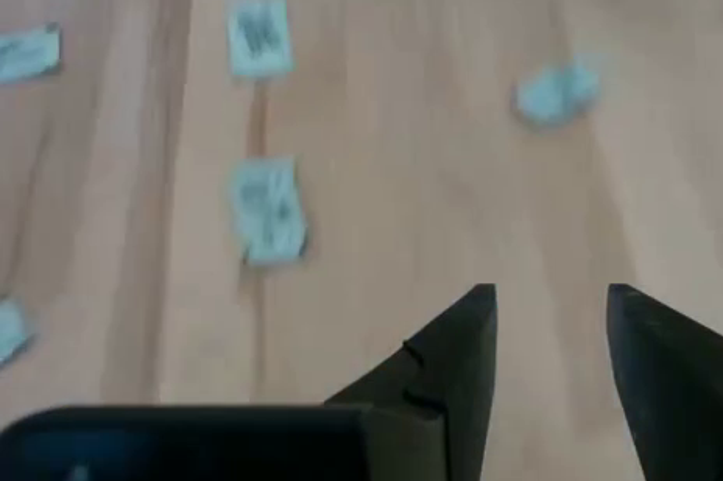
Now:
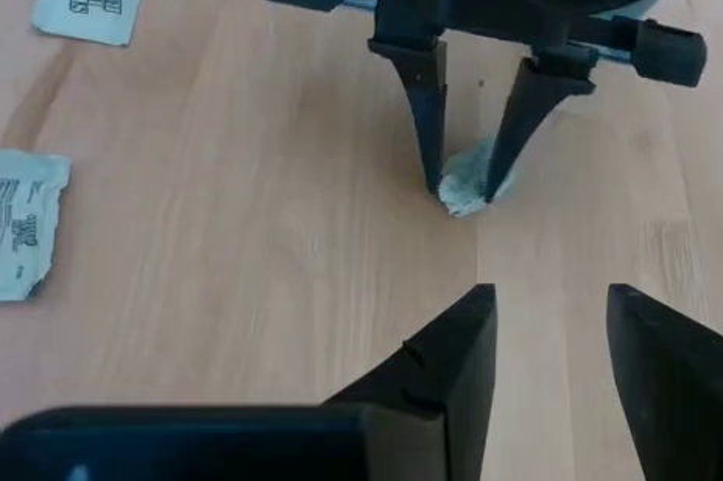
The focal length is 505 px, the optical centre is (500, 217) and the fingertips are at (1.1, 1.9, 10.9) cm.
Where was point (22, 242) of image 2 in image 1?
[284, 217]
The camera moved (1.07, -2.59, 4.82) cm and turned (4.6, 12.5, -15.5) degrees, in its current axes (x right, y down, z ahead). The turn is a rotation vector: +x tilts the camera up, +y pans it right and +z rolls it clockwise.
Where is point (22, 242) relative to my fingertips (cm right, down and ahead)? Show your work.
In image 1: (284, 217)
Lens distortion: small
Corrected for the turn = (284, 217) rotated by (-4.6, -12.5, 15.5) degrees = (143, 179)
Disparity in x = 143 − 22 = 121 px
Pixels from centre = 143 − 500 = -357 px
Depth = (focal length × move right − pixels from centre × move ahead) ÷ disparity = (505 × 1.07 − (-357) × 4.82) ÷ 121 = (540.35 − (-1720.74)) ÷ 121 = 2261.09 ÷ 121 = 18.7 cm
Right of the camera ≈ -17.9 cm
Down from the camera ≈ 0.9 cm
From the fingertips = (right, down, depth) − fingertips = (-17.9, 0.9, 18.7) − (1.1, 1.9, 10.9) = (-19.0, -1.0, 7.8) cm
Between the fingers? no
